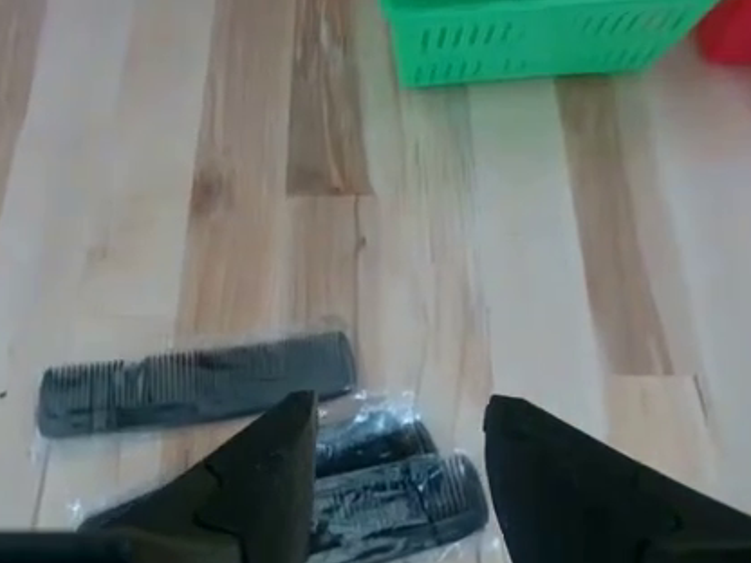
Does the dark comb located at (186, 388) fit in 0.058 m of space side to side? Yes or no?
yes
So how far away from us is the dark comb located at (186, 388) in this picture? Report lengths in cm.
23.4 cm
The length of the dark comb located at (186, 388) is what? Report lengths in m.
0.126 m
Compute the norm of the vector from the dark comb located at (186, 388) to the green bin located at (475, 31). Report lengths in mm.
192 mm
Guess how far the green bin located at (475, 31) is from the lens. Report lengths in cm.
24.8 cm
